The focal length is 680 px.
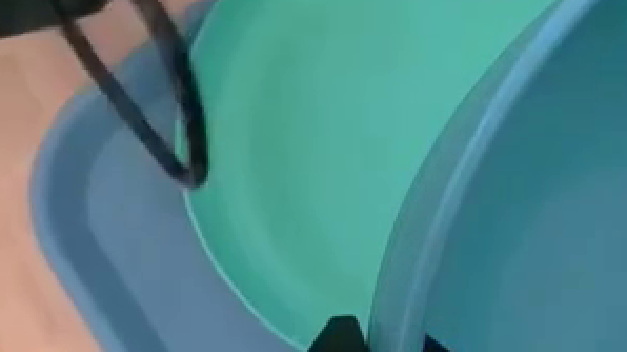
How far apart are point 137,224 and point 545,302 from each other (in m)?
0.239

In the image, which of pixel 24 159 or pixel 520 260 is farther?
pixel 24 159

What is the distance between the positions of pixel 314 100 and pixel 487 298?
0.209 meters

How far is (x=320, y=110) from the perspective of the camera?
0.319 m

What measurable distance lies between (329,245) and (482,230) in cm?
19.2

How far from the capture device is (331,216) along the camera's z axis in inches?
12.23

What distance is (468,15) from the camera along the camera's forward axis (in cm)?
31.5

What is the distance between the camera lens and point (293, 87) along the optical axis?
0.320 meters

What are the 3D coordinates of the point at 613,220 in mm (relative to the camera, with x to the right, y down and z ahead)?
(56, 8, 127)

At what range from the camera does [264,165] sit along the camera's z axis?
31.7 cm

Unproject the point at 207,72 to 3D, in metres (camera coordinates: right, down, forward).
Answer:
(-0.049, -0.047, 0.318)

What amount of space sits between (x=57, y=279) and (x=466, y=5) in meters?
0.232

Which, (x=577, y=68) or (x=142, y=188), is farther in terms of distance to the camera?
(x=142, y=188)

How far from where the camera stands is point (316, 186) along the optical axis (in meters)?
0.314

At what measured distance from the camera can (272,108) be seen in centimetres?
31.9

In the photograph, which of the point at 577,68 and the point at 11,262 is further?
the point at 11,262

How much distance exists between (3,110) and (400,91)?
0.207 m

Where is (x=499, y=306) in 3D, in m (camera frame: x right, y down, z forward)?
(0.033, 0.024, 0.122)

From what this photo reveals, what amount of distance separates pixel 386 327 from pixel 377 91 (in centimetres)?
24.2

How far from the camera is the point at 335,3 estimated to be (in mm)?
318

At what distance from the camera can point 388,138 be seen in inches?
12.41
